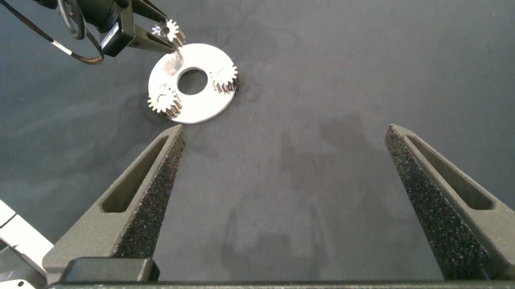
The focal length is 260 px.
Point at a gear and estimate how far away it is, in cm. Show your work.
Location: (224, 77)
Opposite edges: (212, 83), (237, 78)
Size in pixels = √((237 − 212)² + (83 − 78)²) = 25 px
True size ≈ 3.7 cm
Distance from the camera = focal length × true size / size in pixels = 260 × 3.7 / 25 = 38.5 cm
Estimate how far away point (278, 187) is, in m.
0.35
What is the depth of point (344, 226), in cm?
33.4
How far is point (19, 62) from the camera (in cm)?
44.2
